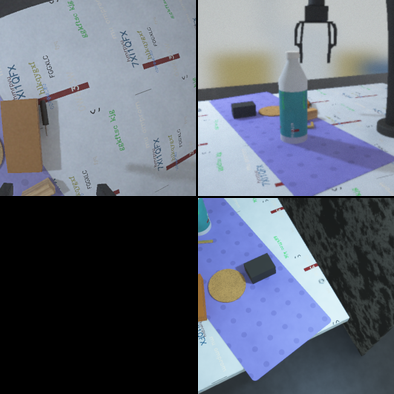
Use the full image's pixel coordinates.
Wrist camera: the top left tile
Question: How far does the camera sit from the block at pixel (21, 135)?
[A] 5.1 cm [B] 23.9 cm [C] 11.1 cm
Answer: B

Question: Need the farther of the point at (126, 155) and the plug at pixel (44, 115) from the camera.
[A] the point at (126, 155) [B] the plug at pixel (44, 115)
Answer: A

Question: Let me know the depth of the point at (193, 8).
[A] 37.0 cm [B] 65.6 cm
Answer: A

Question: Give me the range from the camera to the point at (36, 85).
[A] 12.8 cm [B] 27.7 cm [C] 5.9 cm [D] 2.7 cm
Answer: B

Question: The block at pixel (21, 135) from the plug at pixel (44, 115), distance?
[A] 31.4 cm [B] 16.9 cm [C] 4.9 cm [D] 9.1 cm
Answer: C

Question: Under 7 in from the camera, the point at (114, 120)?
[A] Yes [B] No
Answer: B

